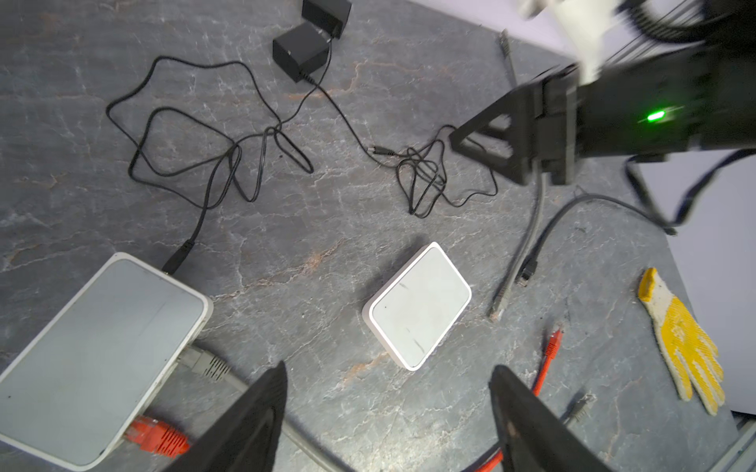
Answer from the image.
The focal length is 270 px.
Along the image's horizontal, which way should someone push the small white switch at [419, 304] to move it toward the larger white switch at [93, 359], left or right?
left
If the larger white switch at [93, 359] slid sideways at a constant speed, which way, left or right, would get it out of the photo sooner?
left
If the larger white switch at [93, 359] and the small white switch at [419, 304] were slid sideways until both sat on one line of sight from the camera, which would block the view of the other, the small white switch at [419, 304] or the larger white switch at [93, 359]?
the larger white switch
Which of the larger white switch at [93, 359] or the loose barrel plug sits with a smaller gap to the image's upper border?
the loose barrel plug
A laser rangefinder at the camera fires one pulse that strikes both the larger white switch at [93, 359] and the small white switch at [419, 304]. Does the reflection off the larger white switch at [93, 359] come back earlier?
yes
